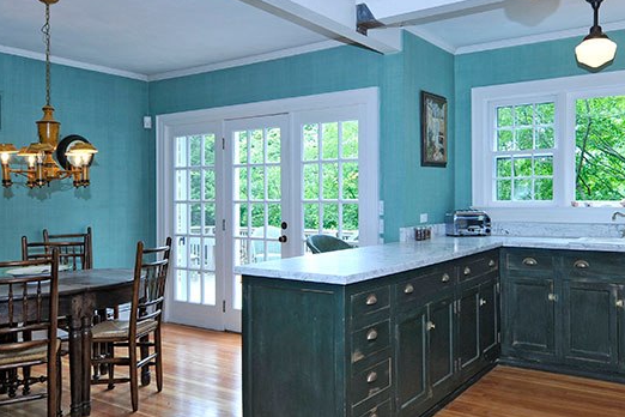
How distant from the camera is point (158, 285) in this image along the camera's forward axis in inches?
152

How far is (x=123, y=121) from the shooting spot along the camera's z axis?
20.1ft

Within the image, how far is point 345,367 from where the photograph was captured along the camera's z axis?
2.56 metres

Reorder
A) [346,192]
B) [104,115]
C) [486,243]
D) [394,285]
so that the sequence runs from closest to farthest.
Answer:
[394,285] → [486,243] → [346,192] → [104,115]

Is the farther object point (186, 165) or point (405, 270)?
point (186, 165)

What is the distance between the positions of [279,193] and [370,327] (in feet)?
9.03

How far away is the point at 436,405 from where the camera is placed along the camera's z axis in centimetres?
337

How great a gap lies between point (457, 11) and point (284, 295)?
7.50 ft

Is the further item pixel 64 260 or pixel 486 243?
pixel 64 260

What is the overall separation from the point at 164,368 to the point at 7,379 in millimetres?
1061

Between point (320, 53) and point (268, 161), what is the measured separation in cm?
107

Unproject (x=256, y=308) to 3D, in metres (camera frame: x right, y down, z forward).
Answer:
(-0.26, 0.47, 2.82)

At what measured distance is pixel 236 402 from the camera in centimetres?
370

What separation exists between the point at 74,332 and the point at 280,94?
2.72 metres

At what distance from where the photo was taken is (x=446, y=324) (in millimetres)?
3421

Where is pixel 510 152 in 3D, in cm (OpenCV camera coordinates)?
(169, -48, 497)

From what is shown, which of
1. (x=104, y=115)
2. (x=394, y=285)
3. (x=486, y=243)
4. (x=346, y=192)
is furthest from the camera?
(x=104, y=115)

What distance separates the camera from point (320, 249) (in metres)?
3.91

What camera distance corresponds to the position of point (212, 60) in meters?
5.65

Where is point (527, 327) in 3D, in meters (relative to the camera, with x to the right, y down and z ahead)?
(1.53, 0.85, 4.18)

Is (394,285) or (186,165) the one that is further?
(186,165)

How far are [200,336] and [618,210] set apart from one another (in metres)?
3.73

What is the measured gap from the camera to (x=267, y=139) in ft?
17.7
